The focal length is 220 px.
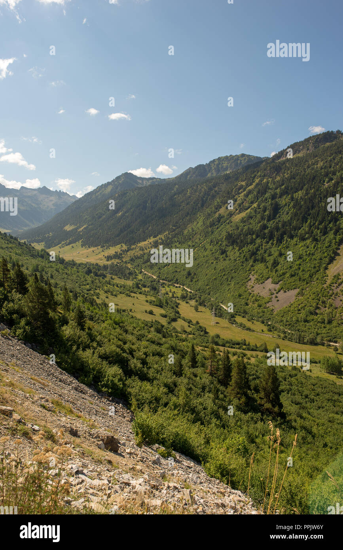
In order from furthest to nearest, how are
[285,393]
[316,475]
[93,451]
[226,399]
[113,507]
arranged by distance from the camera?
[285,393] → [226,399] → [316,475] → [93,451] → [113,507]

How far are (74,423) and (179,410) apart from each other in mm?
18664

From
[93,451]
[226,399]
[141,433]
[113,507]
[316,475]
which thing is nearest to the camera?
[113,507]

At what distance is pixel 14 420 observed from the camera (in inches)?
369

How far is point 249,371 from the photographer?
6569 cm

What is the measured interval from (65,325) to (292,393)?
59.1 metres

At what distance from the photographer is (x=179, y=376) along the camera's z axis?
142 ft

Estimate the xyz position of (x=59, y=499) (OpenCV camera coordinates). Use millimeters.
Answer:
(-2645, 5294, 5293)

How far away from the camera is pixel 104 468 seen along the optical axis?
9195mm

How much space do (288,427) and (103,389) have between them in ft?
119

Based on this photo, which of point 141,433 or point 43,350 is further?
point 43,350

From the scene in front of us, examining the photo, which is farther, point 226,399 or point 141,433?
point 226,399

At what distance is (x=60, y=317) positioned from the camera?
3538 cm

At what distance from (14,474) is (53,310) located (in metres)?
31.0

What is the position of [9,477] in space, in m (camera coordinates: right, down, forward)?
(-4.06, 5.09, 5.64)

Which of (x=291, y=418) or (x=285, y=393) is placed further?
(x=285, y=393)

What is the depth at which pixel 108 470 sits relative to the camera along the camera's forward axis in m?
9.21

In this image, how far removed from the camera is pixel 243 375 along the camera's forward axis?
4562 cm

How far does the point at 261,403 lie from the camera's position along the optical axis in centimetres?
4378

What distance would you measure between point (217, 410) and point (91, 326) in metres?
25.4

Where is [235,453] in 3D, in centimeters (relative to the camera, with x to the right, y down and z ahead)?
(639, 1771, 2230)

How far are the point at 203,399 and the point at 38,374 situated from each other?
88.0ft

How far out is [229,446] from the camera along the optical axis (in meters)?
23.5
